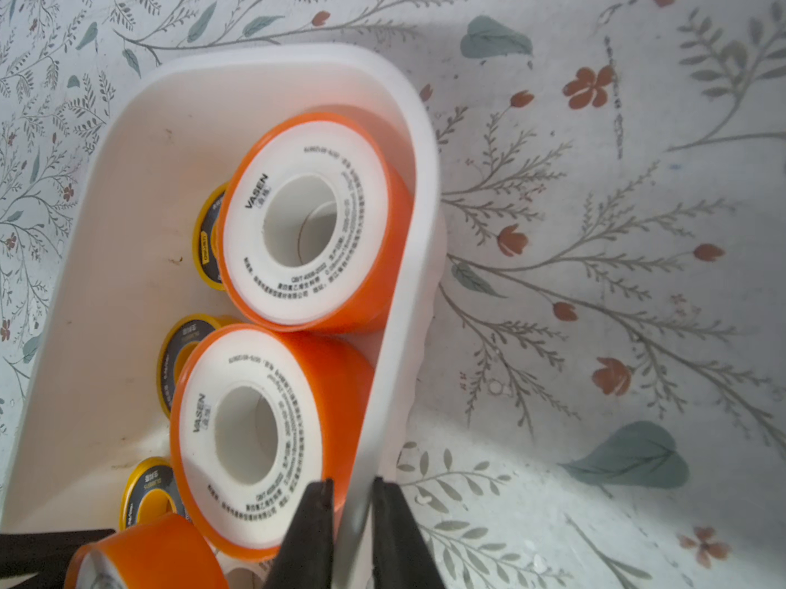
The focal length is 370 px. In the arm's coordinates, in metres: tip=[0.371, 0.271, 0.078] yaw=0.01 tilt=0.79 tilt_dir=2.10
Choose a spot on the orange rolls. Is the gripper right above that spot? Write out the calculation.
Orange rolls: pixel (253, 198)
Going straight down, the gripper lands at: (353, 505)
Error right in the picture: about -0.047 m
Error up in the picture: about 0.092 m
Picture right, in the arm's axes = (cos(yaw), sin(yaw)) = (cos(0.01), sin(0.01)) = (1.000, 0.010)
Picture up, in the arm's axes = (-sin(yaw), cos(yaw)) = (-0.010, 1.000)
Move = error right * picture right + error up * picture up = -0.047 * (1.000, 0.010) + 0.092 * (-0.010, 1.000) = (-0.048, 0.092) m
Target = tip + move = (0.371, 0.271) + (-0.048, 0.092) = (0.323, 0.363) m
Length of the move = sqrt((-0.048)^2 + 0.092^2) = 0.104 m
Lined up (within 0.02 m)? 0.104 >= 0.02, so no
